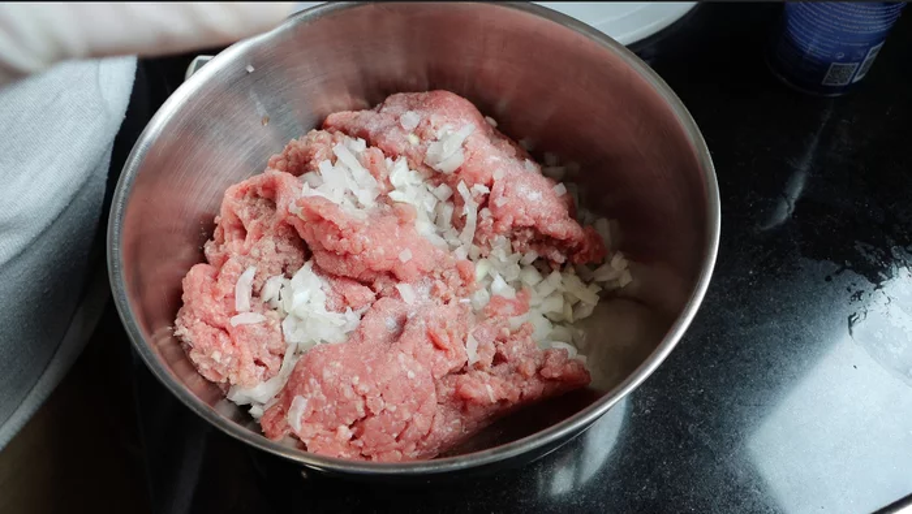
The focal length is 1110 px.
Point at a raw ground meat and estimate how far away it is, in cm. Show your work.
Location: (368, 271)
Opposite edges: (188, 349), (594, 232)
Apparent size = sqrt((594 - 188)**2 + (349 - 232)**2) = 423 px
Real size ~ 16.0 cm
Depth = focal length * real size / apparent size = 1110 * 16.0 / 423 = 42.0 cm
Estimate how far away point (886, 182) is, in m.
0.487
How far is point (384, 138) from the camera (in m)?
0.459
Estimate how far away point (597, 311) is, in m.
0.451
